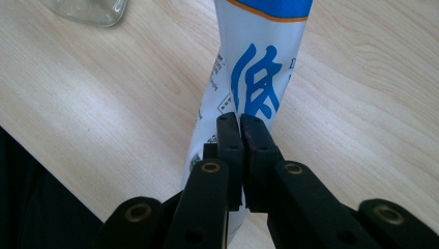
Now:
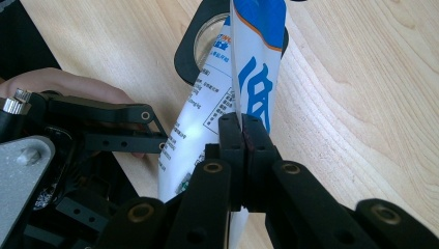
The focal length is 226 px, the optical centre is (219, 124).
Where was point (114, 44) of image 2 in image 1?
out of view
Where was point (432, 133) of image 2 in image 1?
out of view
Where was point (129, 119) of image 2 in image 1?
moved
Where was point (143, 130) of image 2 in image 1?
moved
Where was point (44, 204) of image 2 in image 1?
out of view
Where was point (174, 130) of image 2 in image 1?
moved
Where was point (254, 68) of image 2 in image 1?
moved
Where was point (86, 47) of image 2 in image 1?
out of view
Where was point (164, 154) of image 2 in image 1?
moved
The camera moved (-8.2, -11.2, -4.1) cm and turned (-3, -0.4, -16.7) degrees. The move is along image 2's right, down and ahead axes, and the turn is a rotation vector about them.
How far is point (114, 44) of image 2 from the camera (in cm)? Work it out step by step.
In image 1: out of view, so can't triangulate
Depth by eye ≈ 24.9 cm
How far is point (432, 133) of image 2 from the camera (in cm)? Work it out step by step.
In image 1: out of view, so can't triangulate
Depth by eye ≈ 25.2 cm
